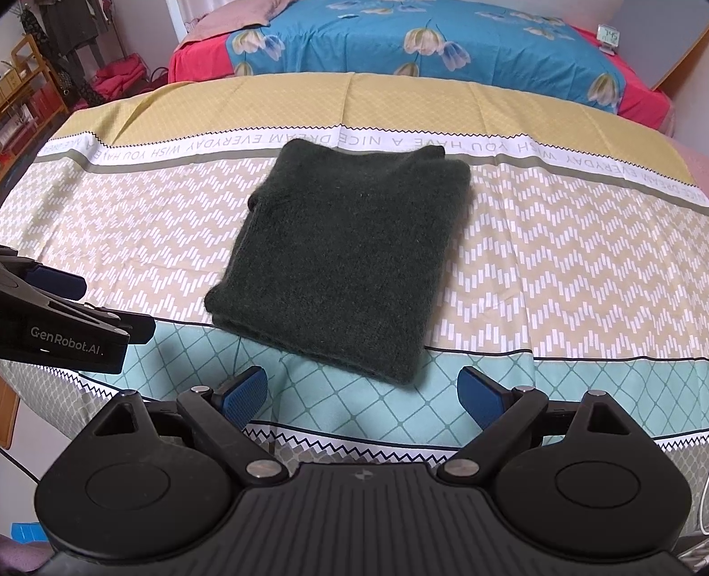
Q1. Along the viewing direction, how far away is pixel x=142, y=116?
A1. approx. 54.7 centimetres

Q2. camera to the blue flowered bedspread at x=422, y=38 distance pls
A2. approx. 77.1 centimetres

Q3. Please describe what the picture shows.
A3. The picture shows a black gripper with blue pads in front of a folded dark cloth on a patterned fabric surface, with a bed covered in flowered bedding in the background.

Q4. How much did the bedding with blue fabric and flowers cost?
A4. The price of the bedding cannot be determined from the photo.

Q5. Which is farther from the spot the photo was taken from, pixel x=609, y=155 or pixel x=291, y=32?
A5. pixel x=291, y=32

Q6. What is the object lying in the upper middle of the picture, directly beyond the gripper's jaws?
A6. A folded dark cloth

